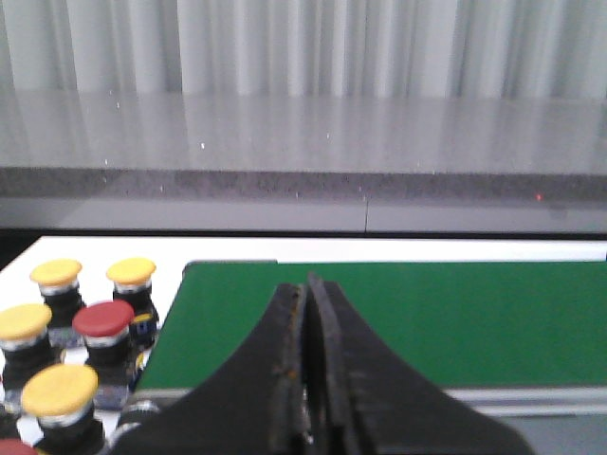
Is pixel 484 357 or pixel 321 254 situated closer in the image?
pixel 484 357

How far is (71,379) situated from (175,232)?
34.6 centimetres

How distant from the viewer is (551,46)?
1.079m

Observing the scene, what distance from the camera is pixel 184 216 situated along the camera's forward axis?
0.589 m

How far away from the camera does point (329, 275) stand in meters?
0.381

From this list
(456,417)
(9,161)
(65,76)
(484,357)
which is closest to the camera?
(456,417)

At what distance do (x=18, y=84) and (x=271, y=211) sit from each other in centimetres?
81.1

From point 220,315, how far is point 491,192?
0.384m

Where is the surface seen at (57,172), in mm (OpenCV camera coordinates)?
(-297, -41, 564)

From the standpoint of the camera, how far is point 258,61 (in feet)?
3.431

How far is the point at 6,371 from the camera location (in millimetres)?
316

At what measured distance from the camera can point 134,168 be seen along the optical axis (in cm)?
56.1

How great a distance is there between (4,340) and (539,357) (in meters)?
0.338

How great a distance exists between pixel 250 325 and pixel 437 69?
0.930 m

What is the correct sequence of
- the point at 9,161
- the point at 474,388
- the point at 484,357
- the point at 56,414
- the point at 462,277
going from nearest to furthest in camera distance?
1. the point at 56,414
2. the point at 474,388
3. the point at 484,357
4. the point at 462,277
5. the point at 9,161

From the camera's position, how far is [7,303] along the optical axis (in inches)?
18.00

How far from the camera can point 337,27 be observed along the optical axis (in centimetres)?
101.8

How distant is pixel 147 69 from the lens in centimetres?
105.4

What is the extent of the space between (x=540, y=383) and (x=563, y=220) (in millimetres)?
382

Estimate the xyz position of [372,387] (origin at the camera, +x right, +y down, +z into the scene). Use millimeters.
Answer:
(10, 27, 70)

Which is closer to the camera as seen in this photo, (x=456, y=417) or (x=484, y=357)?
(x=456, y=417)

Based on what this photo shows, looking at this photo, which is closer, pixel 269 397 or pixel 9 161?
pixel 269 397

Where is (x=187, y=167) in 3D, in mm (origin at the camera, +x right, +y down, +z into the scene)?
(-142, -47, 564)
